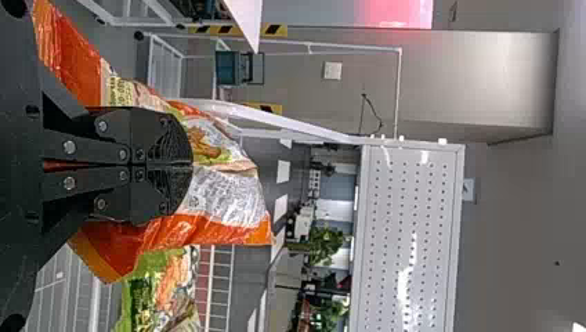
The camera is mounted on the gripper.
Work out how far point <314, 116> is from the camera's viewpoint.
around 7.3 ft
What is the depth value of point <517, 248>?
around 7.4 ft
ok so point <531, 125> and point <492, 157>, which one is further away from the camera in this shot
point <492, 157>
quick q: point <238, 18> under 2 ft from the cam?
no
Can you tell if point <415, 168> is more than 4 ft away from the camera?
no
Compute the depth of point <201, 89> in camera coordinates.
around 7.2 ft
